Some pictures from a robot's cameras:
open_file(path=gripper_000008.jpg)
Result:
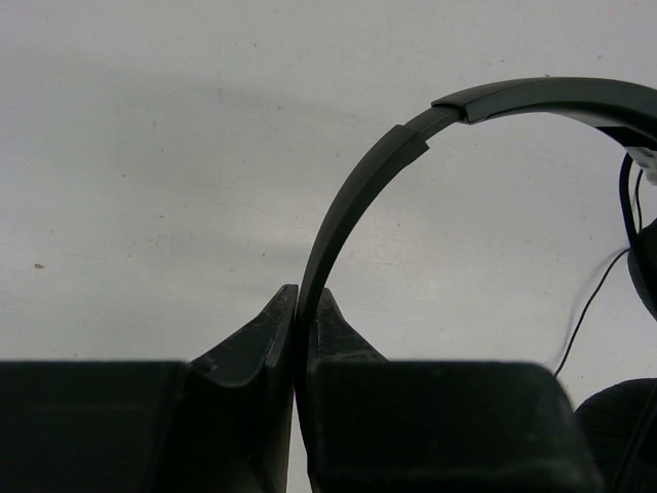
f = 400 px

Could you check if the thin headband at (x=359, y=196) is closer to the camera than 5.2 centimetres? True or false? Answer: False
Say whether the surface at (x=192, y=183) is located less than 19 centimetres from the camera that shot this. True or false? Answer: False
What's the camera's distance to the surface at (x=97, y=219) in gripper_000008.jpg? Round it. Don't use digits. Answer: Thirty-four centimetres
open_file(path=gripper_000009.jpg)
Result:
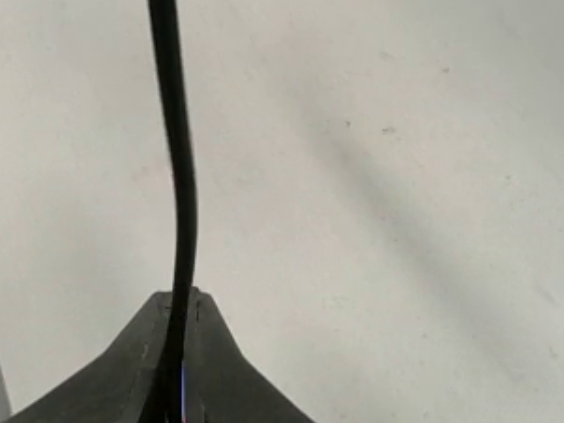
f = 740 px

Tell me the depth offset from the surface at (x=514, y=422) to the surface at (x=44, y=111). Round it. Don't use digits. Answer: Thirteen centimetres
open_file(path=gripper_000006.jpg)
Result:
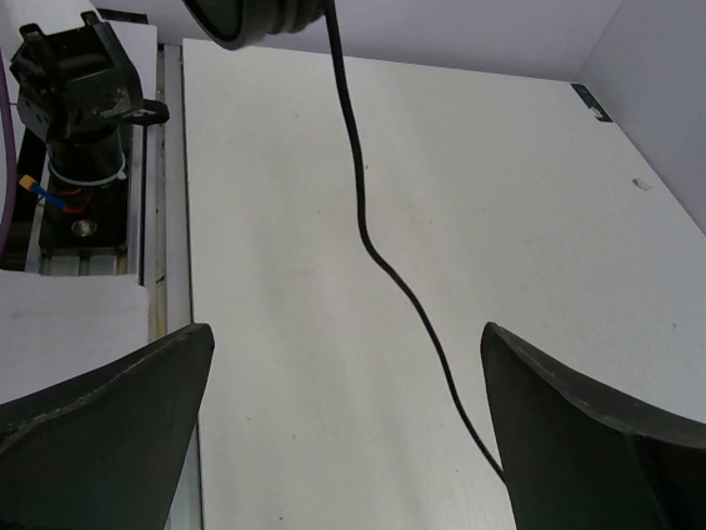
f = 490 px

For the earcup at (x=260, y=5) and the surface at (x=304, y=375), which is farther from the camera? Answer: The surface at (x=304, y=375)
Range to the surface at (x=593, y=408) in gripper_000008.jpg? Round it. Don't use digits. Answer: Fifteen centimetres
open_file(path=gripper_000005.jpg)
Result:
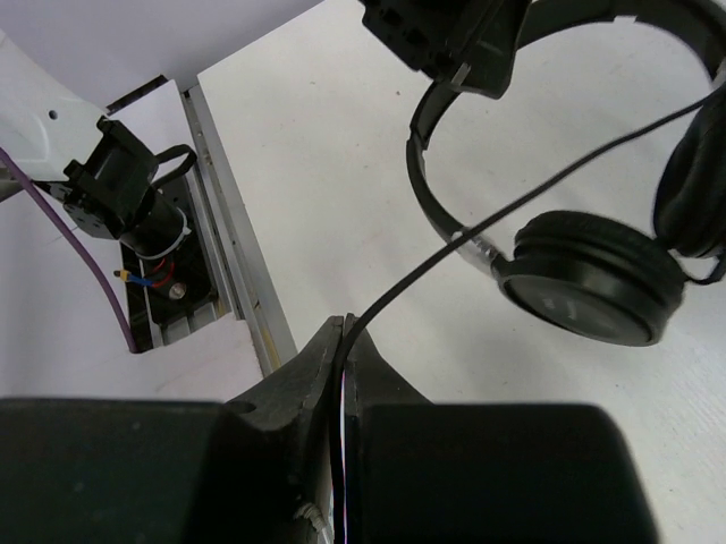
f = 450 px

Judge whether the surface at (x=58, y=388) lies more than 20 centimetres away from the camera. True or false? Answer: True
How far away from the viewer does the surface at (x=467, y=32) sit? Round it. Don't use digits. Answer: Eighteen centimetres
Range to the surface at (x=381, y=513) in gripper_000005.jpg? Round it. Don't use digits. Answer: Three centimetres
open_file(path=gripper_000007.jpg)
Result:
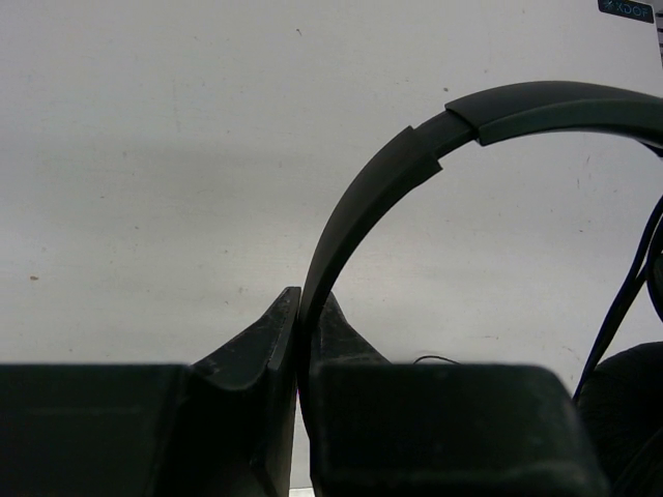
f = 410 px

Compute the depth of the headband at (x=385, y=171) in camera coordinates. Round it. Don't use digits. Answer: Nine centimetres
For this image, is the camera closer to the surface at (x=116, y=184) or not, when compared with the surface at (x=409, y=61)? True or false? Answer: True
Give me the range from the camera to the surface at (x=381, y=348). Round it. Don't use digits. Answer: Forty-six centimetres
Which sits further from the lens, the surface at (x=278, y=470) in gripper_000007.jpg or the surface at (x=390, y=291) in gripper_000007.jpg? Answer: The surface at (x=390, y=291) in gripper_000007.jpg
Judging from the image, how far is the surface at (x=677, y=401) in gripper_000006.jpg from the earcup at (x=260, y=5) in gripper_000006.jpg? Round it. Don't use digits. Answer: Fifty-five centimetres
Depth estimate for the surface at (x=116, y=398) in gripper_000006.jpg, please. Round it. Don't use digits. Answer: Nine centimetres
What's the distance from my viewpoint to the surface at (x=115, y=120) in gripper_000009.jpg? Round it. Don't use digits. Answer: Thirty-eight centimetres
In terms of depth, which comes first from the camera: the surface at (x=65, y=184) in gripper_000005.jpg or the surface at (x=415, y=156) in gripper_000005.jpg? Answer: The surface at (x=415, y=156) in gripper_000005.jpg
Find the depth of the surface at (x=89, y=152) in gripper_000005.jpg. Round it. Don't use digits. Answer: Thirty-five centimetres
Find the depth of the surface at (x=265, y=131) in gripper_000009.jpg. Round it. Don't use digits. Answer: Thirty-six centimetres
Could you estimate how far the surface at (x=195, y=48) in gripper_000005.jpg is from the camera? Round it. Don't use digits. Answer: Sixty-four centimetres
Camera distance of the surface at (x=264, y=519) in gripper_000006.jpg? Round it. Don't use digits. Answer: Thirty-four centimetres
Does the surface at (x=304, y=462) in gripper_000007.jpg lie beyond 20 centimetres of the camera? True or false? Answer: True
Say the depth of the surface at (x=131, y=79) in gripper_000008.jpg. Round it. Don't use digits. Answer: Thirty-five centimetres
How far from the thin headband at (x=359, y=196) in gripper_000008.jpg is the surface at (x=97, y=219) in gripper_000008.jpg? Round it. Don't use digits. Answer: Thirty-two centimetres
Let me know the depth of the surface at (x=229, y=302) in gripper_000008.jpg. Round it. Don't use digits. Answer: Thirty-six centimetres
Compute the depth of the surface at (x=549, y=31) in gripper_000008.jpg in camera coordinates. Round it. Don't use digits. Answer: Forty-four centimetres
